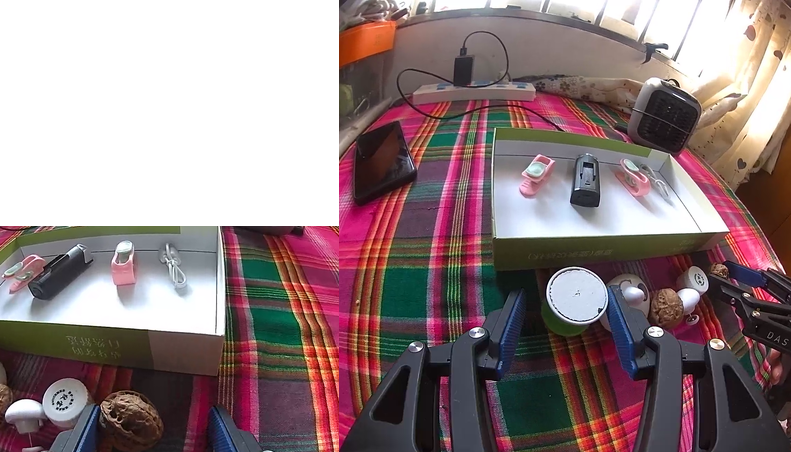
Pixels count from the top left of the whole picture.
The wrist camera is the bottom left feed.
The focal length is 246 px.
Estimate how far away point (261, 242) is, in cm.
24.2
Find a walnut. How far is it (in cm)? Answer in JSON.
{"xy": [131, 420], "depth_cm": 10.8}
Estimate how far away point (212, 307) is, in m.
0.177
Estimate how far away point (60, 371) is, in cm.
15.6
